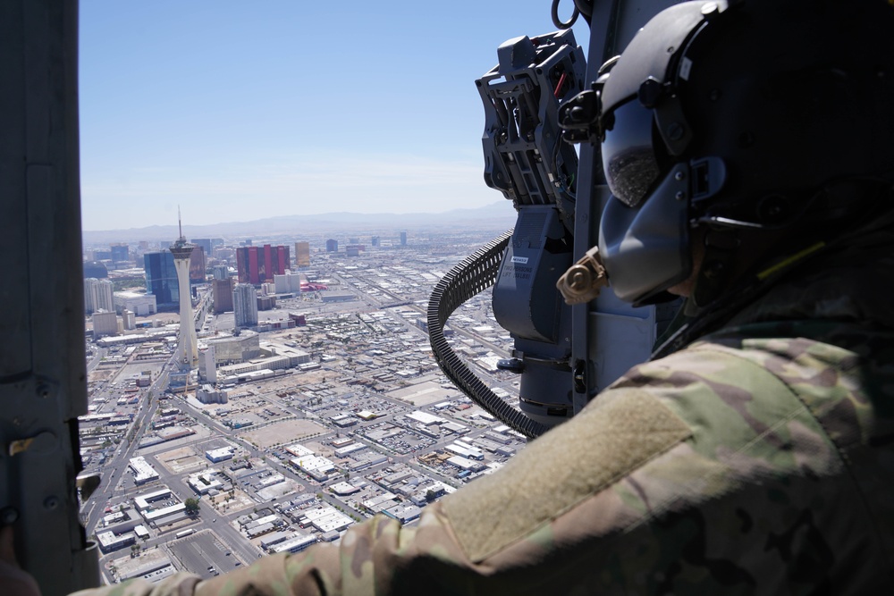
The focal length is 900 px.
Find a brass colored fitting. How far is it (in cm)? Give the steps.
Position in the image: (583, 279)
Edge pixels: (565, 303), (600, 257)
Size in the image = sqrt((600 - 565)**2 + (303 - 257)**2) = 58 px
Real size ~ 5.3 cm
Depth = focal length * real size / size in the image = 900 * 5.3 / 58 = 82.2 cm
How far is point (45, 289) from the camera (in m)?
0.773
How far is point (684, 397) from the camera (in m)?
0.699
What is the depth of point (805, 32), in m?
0.750
